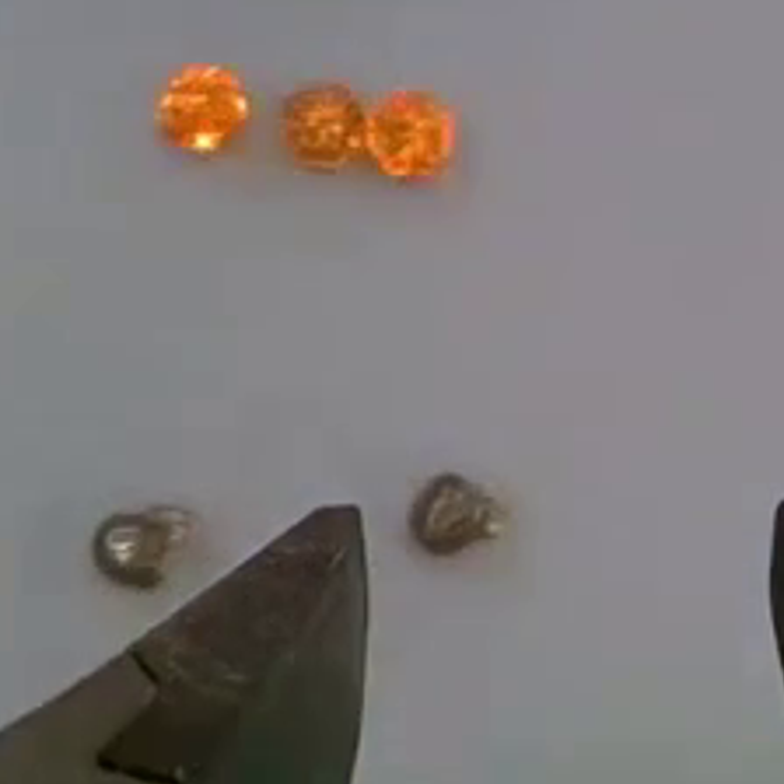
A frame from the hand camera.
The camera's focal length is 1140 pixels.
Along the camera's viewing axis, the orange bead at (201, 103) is 12 in out.
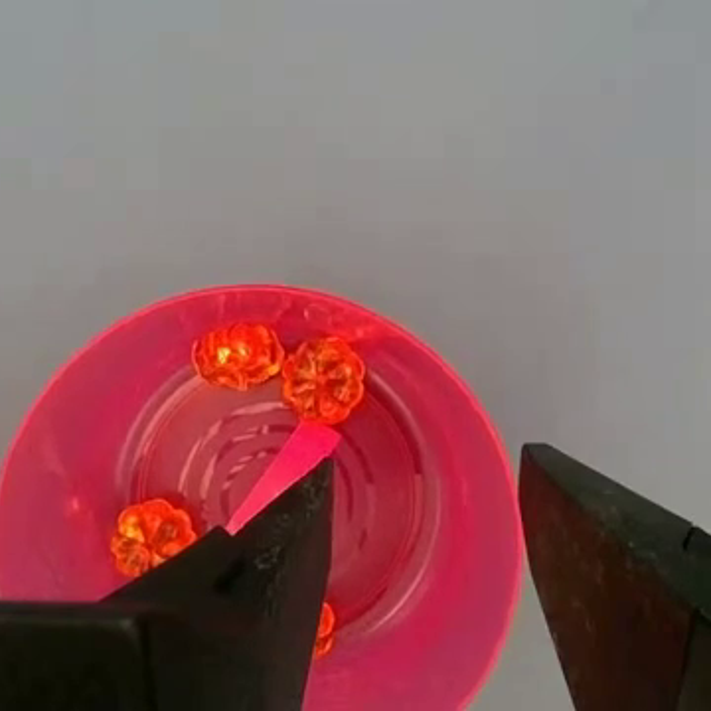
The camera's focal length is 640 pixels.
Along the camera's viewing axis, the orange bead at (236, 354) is 6 in out.
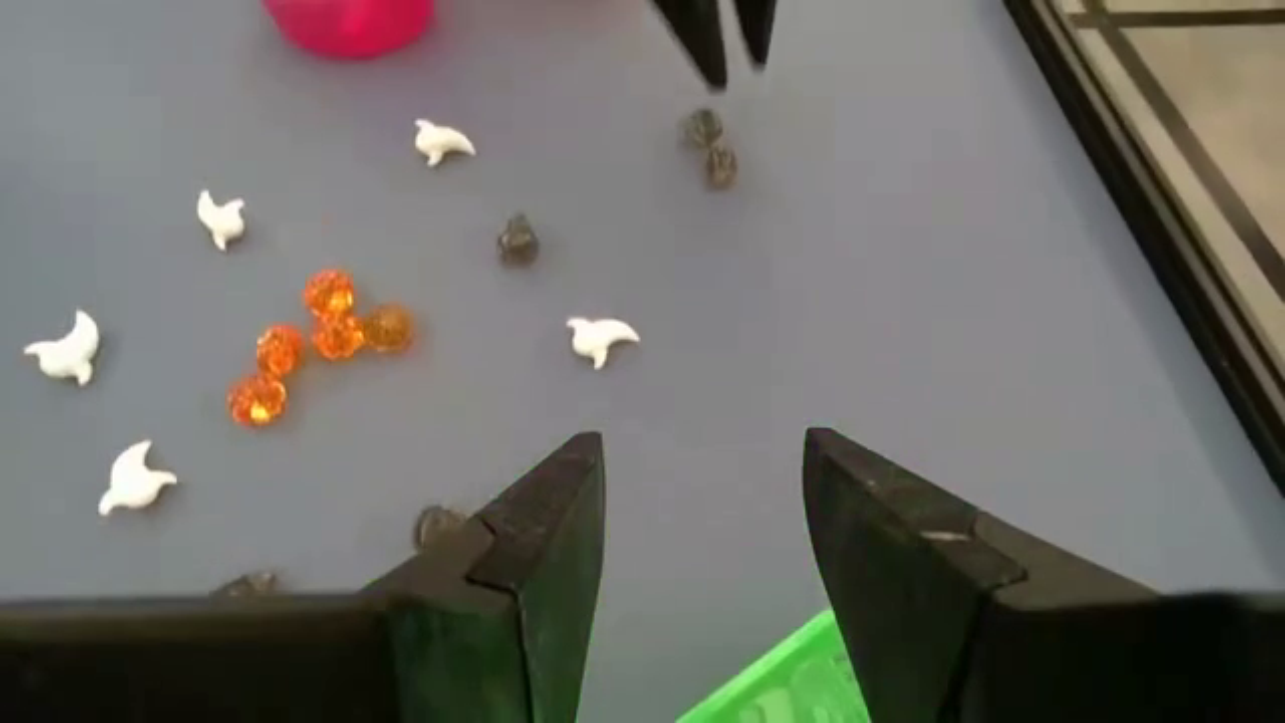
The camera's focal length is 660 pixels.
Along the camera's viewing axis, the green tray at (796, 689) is 10 in out.
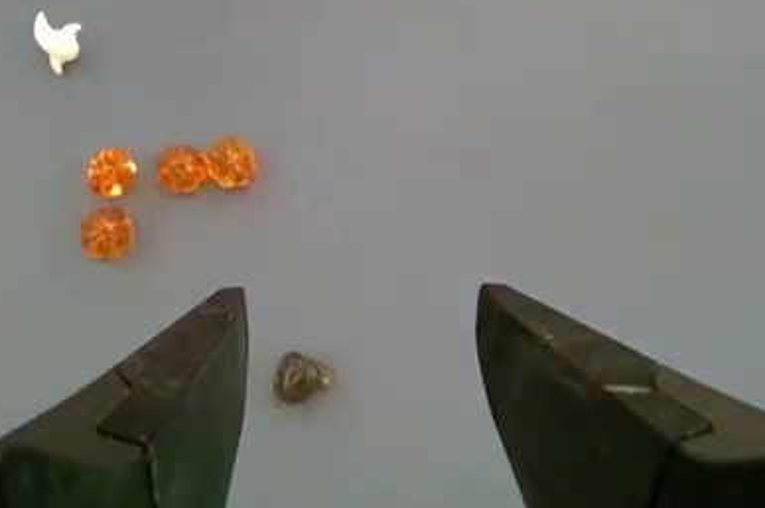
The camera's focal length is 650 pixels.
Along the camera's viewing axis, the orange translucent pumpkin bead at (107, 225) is 11 in out.
